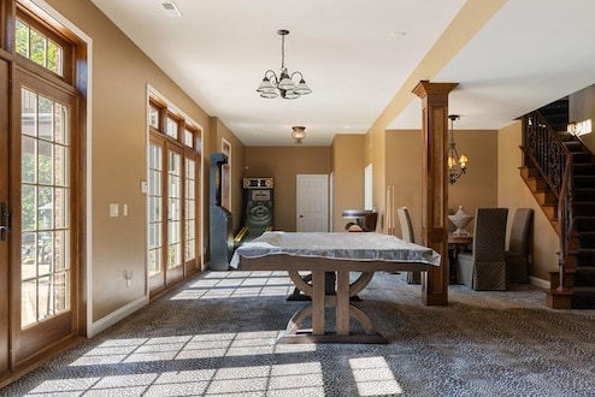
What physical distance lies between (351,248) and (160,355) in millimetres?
1584

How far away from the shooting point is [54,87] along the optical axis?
3.26m

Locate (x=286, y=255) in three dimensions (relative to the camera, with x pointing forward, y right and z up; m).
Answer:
(3.15, -0.08, -0.41)

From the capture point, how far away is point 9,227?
270cm

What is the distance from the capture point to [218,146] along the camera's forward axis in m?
8.46

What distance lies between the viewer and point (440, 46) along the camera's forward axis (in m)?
4.39

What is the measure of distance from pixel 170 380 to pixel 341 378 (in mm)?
1057

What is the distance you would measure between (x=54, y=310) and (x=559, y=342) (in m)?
3.97

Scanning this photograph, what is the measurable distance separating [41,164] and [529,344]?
12.9 feet

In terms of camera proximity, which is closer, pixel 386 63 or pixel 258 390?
pixel 258 390

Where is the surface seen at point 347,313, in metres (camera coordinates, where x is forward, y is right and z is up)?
(3.51, 0.40, -0.93)

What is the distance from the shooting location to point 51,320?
3208 millimetres

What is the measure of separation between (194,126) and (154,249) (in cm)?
263

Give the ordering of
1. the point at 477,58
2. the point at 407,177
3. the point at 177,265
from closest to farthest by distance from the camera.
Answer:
the point at 477,58, the point at 177,265, the point at 407,177

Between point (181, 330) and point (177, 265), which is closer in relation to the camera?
point (181, 330)

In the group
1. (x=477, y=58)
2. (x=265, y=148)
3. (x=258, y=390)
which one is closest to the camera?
(x=258, y=390)

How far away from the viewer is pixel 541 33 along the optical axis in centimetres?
349

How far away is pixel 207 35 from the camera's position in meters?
4.40

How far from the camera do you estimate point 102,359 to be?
304 cm

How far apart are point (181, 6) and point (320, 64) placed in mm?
1955

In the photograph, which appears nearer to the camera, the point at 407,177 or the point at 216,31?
the point at 216,31

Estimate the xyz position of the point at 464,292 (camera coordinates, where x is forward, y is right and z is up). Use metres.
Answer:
(5.59, 2.14, -1.22)

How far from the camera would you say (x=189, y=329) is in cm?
383
